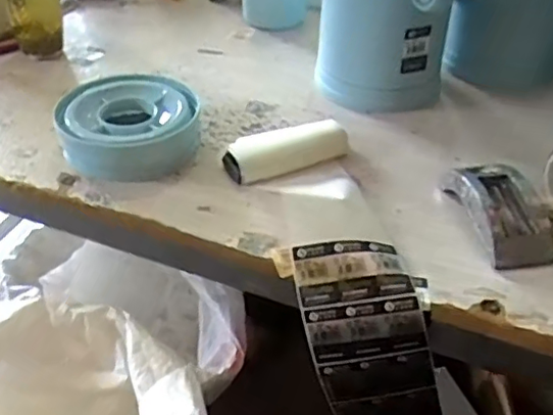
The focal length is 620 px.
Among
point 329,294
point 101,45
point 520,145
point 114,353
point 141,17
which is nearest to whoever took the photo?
point 329,294

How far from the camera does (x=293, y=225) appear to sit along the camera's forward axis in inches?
23.44

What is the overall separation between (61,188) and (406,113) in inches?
15.99

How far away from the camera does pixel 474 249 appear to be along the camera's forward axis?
1.917ft

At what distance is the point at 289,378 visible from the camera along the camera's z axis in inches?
43.96

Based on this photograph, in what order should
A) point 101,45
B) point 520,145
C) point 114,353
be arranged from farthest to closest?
point 101,45 → point 520,145 → point 114,353

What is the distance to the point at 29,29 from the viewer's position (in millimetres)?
827

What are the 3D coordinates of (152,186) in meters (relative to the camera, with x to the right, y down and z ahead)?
(-0.129, -0.022, 0.640)

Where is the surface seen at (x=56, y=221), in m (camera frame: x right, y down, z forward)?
(-0.229, 0.014, 0.635)

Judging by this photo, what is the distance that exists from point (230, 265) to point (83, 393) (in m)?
0.19

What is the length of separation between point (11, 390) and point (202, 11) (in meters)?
0.65

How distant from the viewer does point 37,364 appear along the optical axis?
0.60 meters

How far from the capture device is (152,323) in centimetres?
109.2

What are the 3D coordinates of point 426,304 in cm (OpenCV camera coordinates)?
(12.5, 8.0, 53.3)

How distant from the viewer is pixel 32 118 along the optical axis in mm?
731

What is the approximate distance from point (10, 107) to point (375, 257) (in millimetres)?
495

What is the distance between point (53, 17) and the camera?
826 mm

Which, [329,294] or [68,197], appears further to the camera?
[68,197]

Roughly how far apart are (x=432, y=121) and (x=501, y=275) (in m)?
0.24

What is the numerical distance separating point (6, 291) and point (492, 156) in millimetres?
659

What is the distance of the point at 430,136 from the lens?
723 millimetres

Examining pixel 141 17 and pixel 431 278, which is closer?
pixel 431 278

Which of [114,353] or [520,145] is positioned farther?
[520,145]
